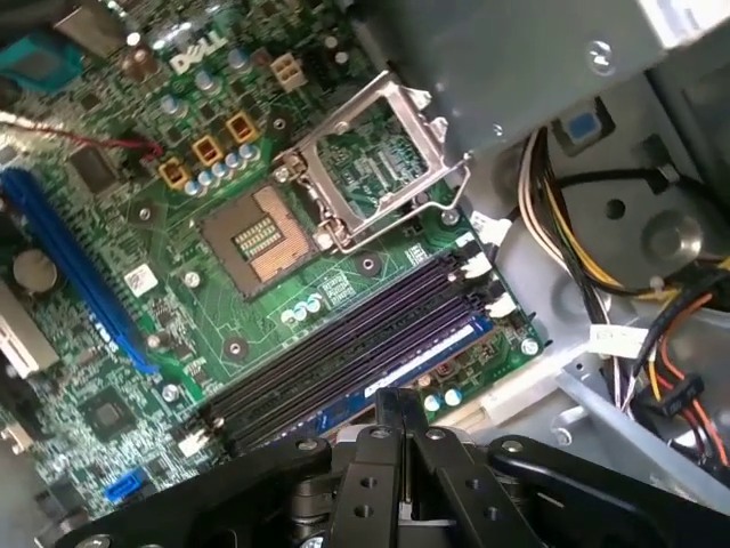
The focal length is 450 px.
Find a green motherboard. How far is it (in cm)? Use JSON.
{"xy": [140, 208], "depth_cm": 20.8}
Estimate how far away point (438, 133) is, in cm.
17.7
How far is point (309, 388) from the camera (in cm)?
21.1
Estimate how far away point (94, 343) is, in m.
0.215
